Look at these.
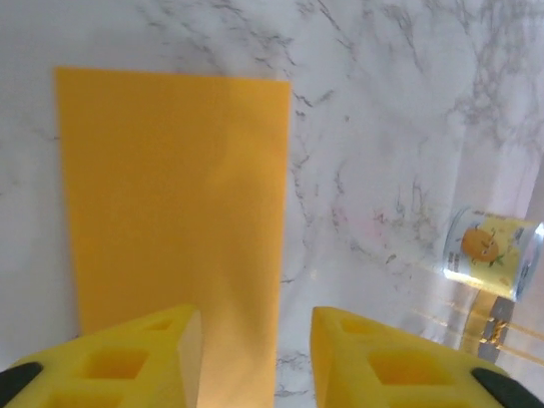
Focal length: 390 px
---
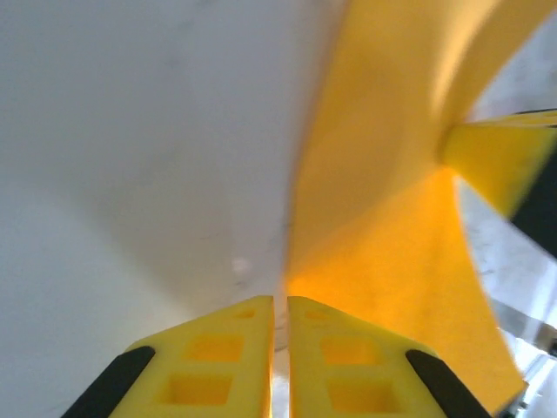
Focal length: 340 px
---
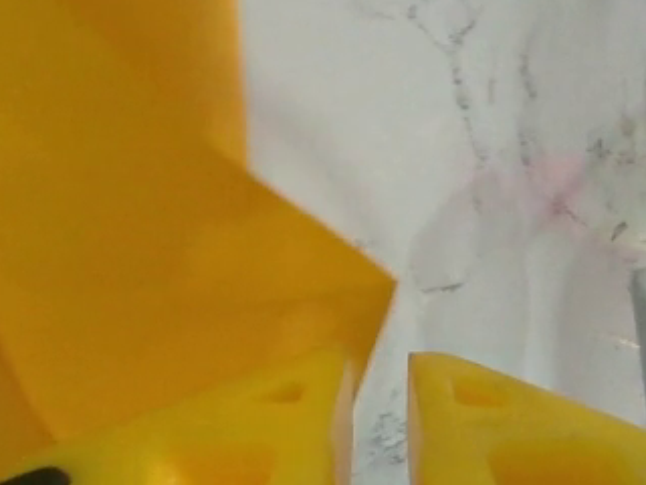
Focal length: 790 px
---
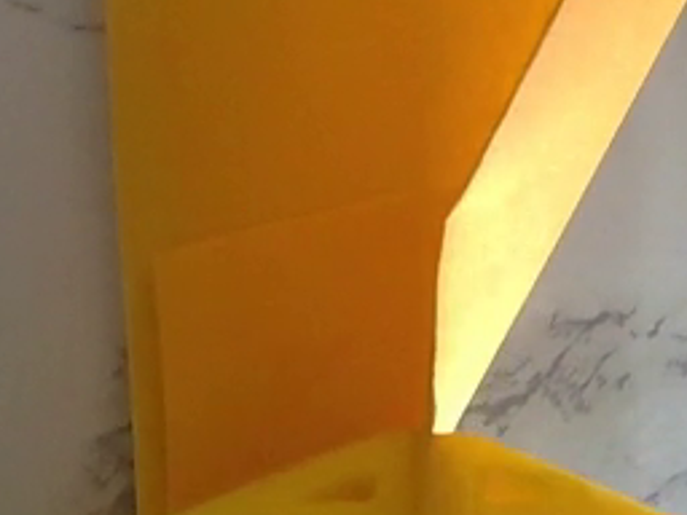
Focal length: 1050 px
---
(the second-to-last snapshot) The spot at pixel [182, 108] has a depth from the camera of 12.5 centimeters.
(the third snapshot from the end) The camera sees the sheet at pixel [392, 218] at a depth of 13.6 centimeters.
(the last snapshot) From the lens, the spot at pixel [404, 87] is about 9.6 centimeters away.
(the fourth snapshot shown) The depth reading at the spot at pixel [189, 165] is 8.3 centimeters.
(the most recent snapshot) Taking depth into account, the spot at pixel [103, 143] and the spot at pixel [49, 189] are 0.5 centimeters apart.
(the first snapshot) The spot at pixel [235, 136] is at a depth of 15.9 centimeters.
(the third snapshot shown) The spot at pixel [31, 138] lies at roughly 10.7 centimeters from the camera.
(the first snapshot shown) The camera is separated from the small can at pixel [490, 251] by 35.2 centimeters.
